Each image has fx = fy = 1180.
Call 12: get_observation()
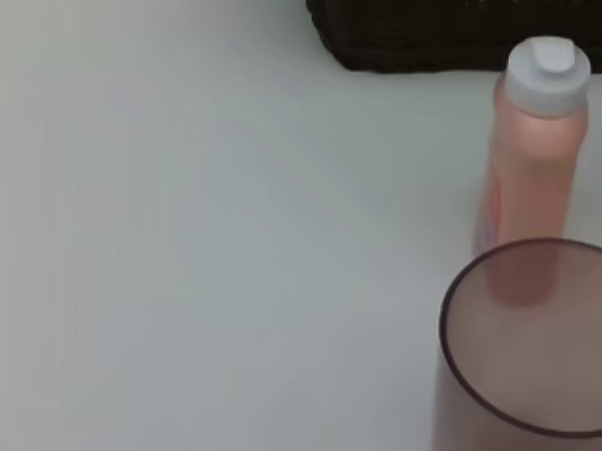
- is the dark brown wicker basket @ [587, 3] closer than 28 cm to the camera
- no
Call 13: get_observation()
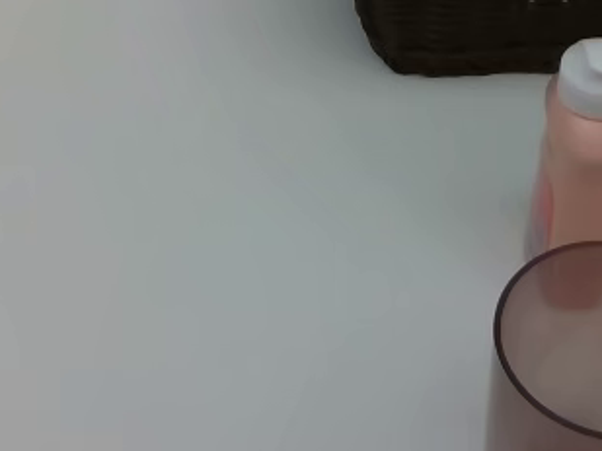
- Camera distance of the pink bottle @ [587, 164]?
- 40 cm
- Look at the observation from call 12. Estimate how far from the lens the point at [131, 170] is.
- 53 cm
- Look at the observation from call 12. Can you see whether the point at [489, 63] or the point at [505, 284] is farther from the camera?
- the point at [489, 63]
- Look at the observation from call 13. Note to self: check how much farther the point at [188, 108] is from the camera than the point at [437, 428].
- 11 cm
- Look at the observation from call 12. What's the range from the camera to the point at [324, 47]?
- 58 cm
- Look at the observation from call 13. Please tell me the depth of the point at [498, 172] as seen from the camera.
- 51 cm
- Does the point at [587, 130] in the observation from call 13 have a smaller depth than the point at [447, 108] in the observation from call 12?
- yes
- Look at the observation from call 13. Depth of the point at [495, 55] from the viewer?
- 53 cm
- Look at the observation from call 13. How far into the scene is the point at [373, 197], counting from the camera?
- 50 cm
